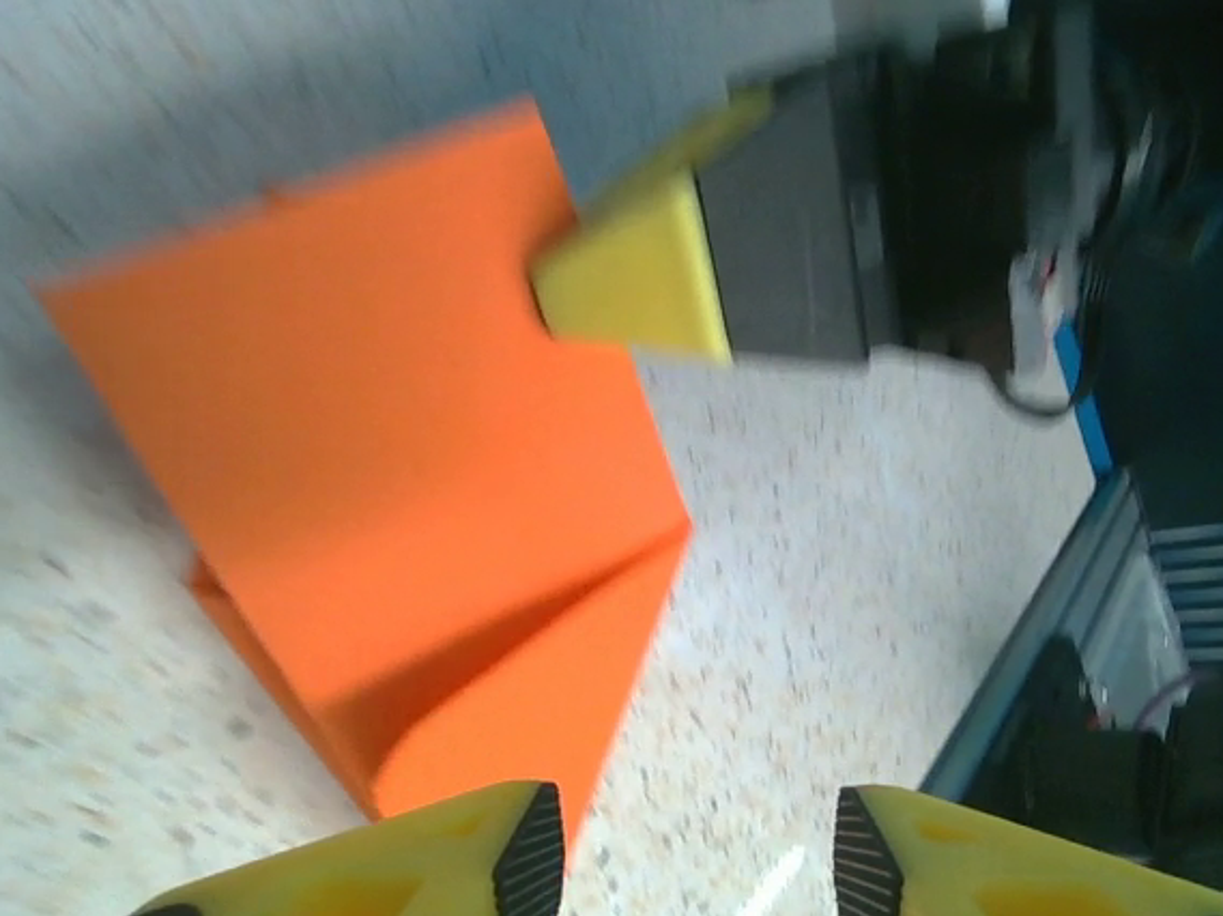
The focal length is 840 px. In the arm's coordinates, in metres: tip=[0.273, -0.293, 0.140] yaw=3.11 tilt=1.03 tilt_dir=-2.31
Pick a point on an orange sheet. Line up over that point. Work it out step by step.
Orange sheet: at (418, 484)
Spot straight below the gripper: (263, 765)
Offset right in the image ≈ 0.006 m
Offset up in the image ≈ 0.055 m
Image right, in the arm's axes = (cos(yaw), sin(yaw)) = (cos(3.11), sin(3.11)) = (-1.000, 0.032)
Image up, in the arm's axes = (-sin(yaw), cos(yaw)) = (-0.032, -1.000)
Move = offset right * image right + offset up * image up = 0.006 * (-1.000, 0.032) + 0.055 * (-0.032, -1.000) = (-0.008, -0.055) m
New position = tip + move = (0.273, -0.293) + (-0.008, -0.055) = (0.265, -0.348) m
Length of the move = sqrt((-0.008)^2 + (-0.055)^2) = 0.056 m
Lined up before moving (within 0.02 m)? 0.056 >= 0.02, so no
